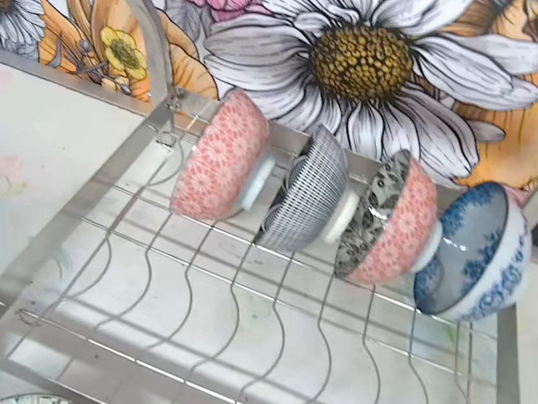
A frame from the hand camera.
Prompt: Where along the depth axis is the pink bowl @ (232, 145), counting from the camera? In m, please. A rough figure will do.
Response: 0.34 metres

Prompt: What would the pink bowl @ (232, 145) measure tip to tip? In m, please. A rough figure will do.
Response: 0.10 metres

Prompt: How wide is the pink bowl @ (232, 145), so I know how far to open the claw? In m, please. A rough figure will do.
Response: 0.05 metres

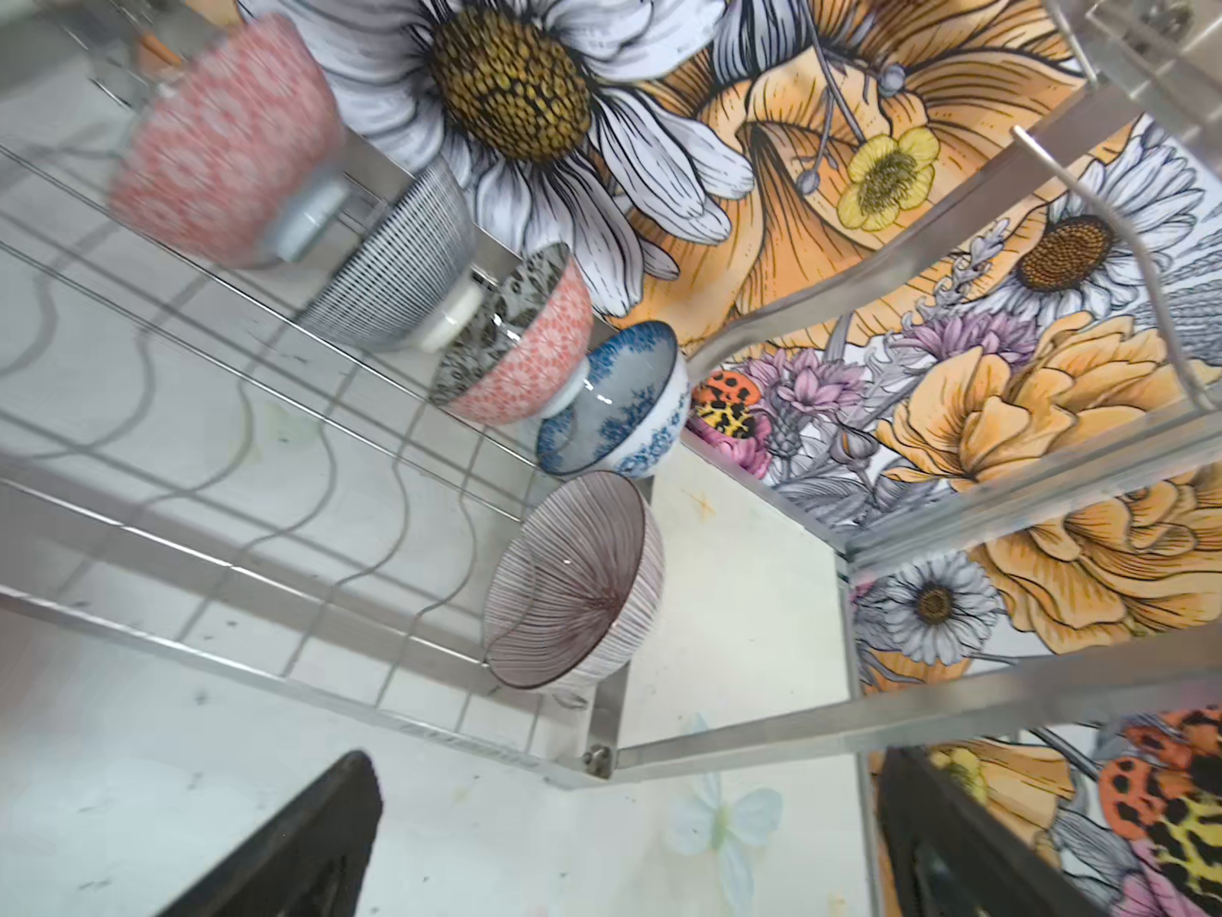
Prompt: Where along the depth axis is the dish rack @ (127, 393), counting from the camera? In m, please. A rough figure will do.
Response: 0.22 metres

